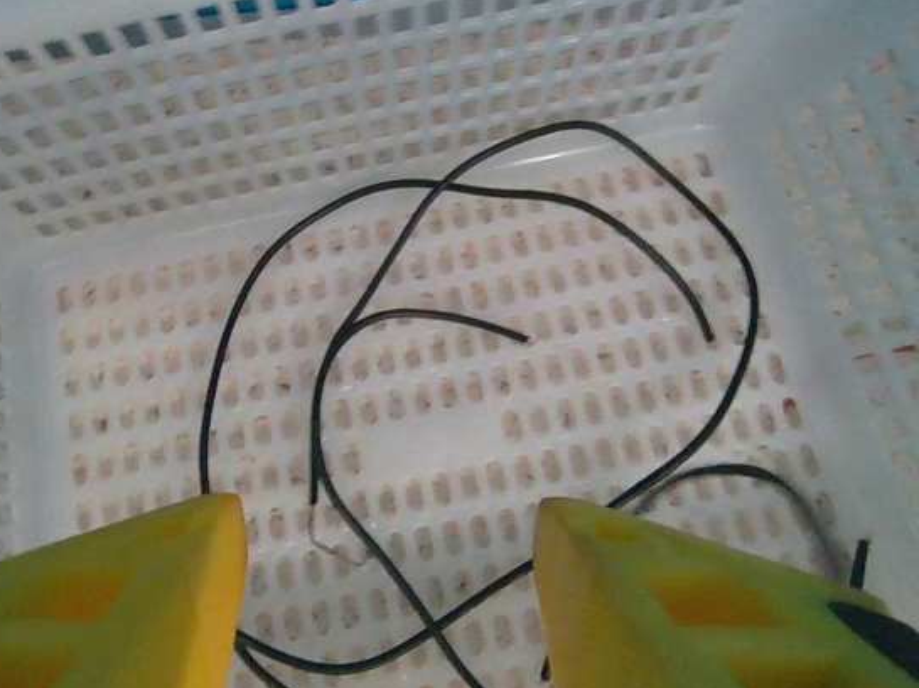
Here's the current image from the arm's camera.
Along the tool's pointing axis, how far past the tip is the white basket seen at 346,123?
1) 157 mm 2) 266 mm
Answer:
1
Is the white basket seen at 346,123 right of the gripper or left of it?
1) right 2) left
Answer:
2
